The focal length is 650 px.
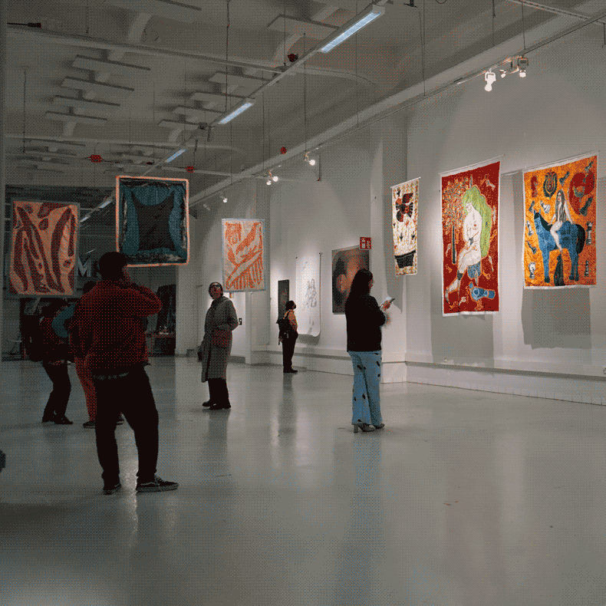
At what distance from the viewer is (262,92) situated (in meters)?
14.8

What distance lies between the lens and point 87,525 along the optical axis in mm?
3775

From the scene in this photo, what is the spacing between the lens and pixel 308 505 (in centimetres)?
416

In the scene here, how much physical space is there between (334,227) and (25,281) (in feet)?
22.6

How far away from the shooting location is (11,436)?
691cm

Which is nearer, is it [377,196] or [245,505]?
[245,505]

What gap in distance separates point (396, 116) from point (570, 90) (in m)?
4.35

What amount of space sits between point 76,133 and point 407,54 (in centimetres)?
947

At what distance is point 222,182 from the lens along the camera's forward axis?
20.2 metres

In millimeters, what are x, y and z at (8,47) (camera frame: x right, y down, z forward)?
(-5364, -4638, 11797)

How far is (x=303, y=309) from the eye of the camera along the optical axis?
54.9ft

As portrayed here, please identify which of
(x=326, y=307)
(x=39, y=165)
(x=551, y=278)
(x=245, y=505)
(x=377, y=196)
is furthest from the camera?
(x=39, y=165)

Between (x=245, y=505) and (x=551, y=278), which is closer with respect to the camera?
(x=245, y=505)

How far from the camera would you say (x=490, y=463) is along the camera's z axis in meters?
5.34

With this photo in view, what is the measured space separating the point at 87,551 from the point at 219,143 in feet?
54.5

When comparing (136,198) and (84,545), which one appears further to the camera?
(136,198)

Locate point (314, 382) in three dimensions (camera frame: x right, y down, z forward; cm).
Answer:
(24, 158, 1289)

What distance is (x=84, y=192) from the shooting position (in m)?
22.8

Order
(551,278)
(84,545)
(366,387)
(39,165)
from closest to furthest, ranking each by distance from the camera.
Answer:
1. (84,545)
2. (366,387)
3. (551,278)
4. (39,165)

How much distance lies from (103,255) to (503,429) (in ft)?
15.1

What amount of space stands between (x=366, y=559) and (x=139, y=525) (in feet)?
4.55

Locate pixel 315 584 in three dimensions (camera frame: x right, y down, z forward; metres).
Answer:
(0.06, 1.26, 2.90)

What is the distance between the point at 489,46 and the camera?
34.7 feet
